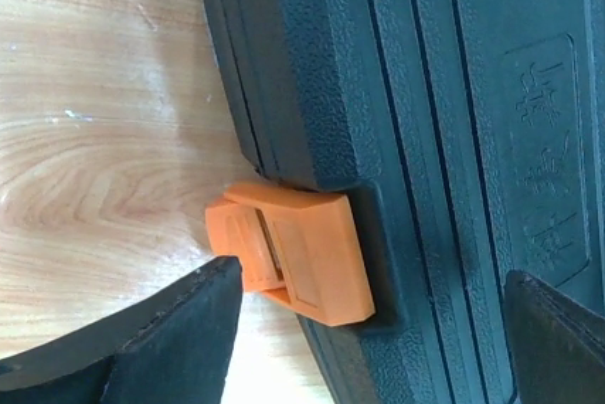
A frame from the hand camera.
The tool case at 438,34, left of the hand or right of it?
(A) right (B) left
Answer: A
I need to line up with the orange latch. How far sideways?
Answer: left: 20 mm
how far do I still have to push forward to be even with the tool case
(A) 107 mm (B) 23 mm (C) 38 mm (D) 64 mm
Answer: C
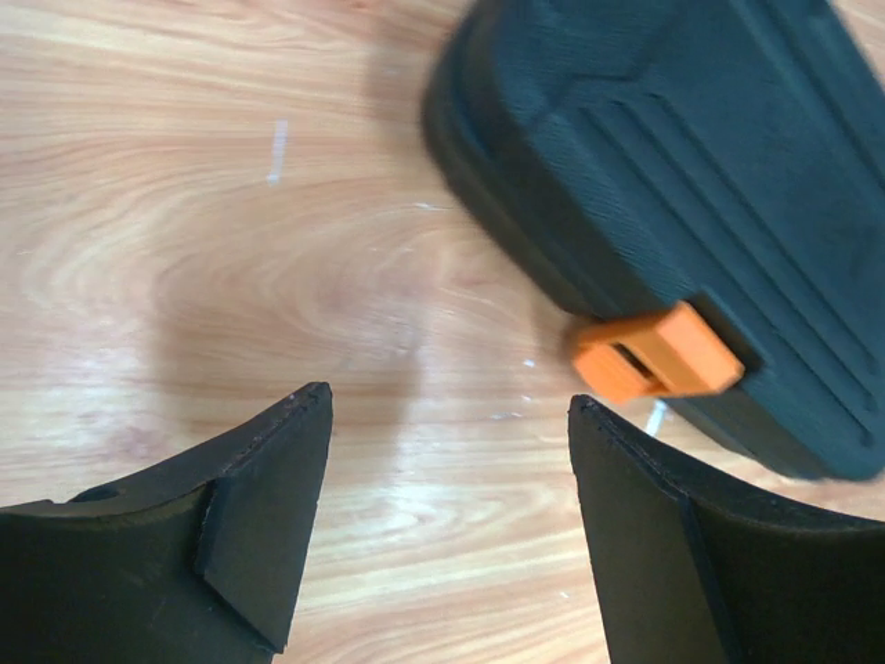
The orange latch, left of the hand or right of it?
(A) right (B) left
Answer: A
I need to line up with the tool case at 671,158. How far sideways?
(A) left: 66 mm (B) right: 66 mm
Answer: B
how far do I still have to push forward to be even with the tool case at 671,158
(A) 66 mm (B) 42 mm
Answer: A
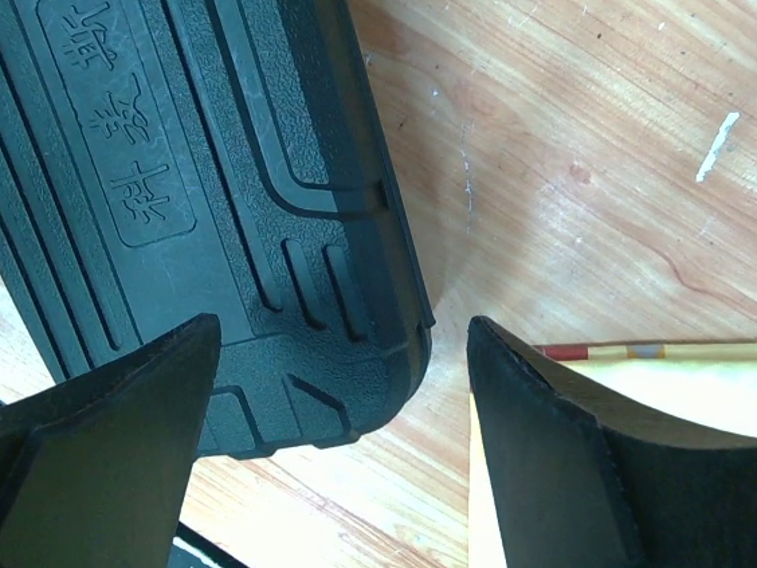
The tool case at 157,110, left of the hand or right of it?
(A) left (B) right
Answer: A
how far do I still have to push forward to be even with the tool case
(A) 95 mm (B) 168 mm (C) 54 mm (D) 297 mm
Answer: C
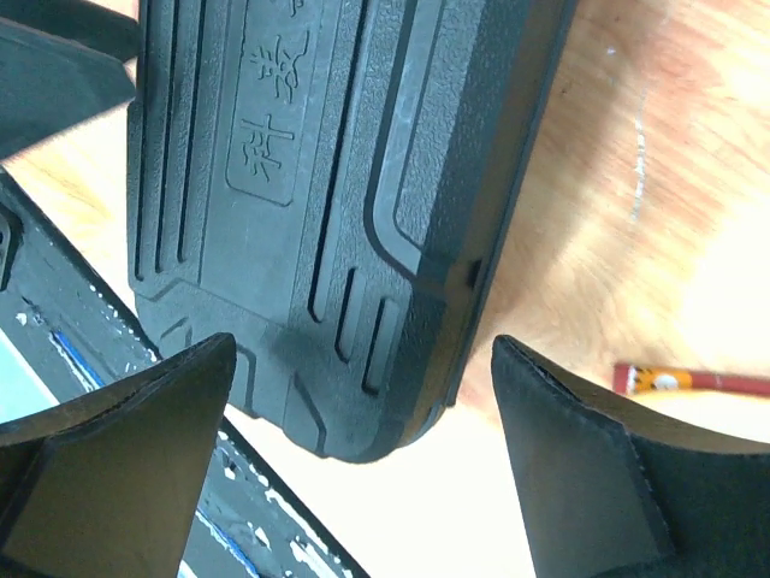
how far do I still have to push forward to be even with the tool case at 330,151
(A) 34 mm (B) 55 mm (C) 20 mm (D) 12 mm
Answer: A
